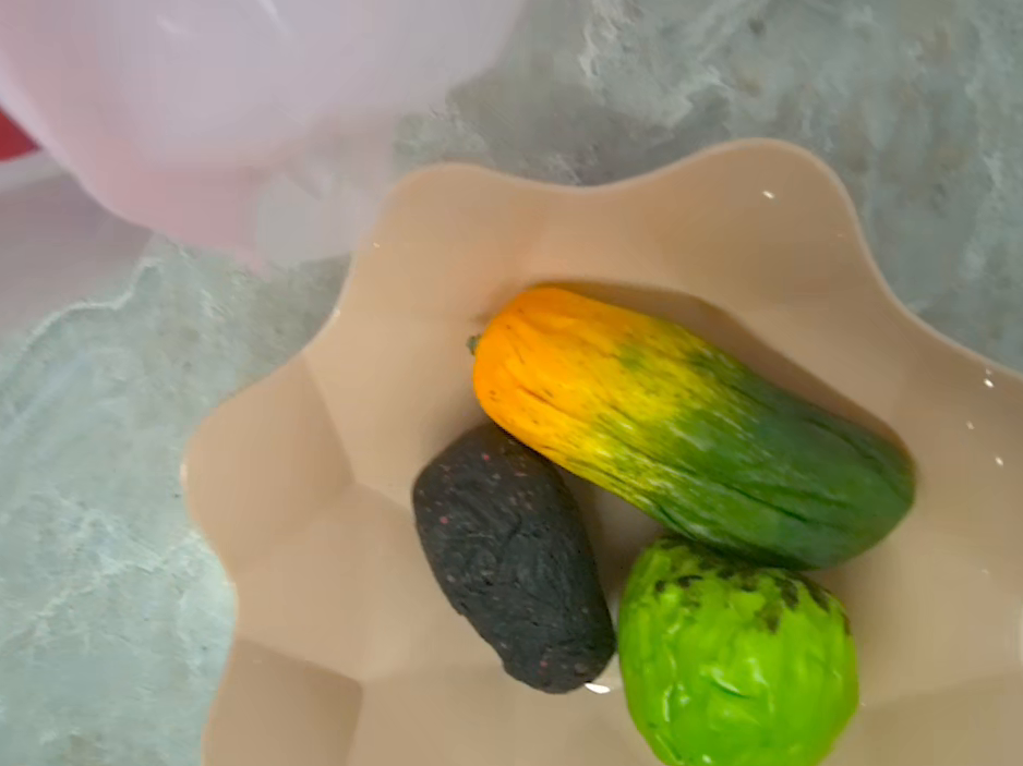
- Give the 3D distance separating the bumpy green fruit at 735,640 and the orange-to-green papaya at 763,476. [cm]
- 4 centimeters
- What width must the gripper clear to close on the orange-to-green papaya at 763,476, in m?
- 0.05 meters
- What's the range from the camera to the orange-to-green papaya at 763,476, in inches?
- 8 inches
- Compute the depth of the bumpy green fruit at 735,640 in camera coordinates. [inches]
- 8 inches
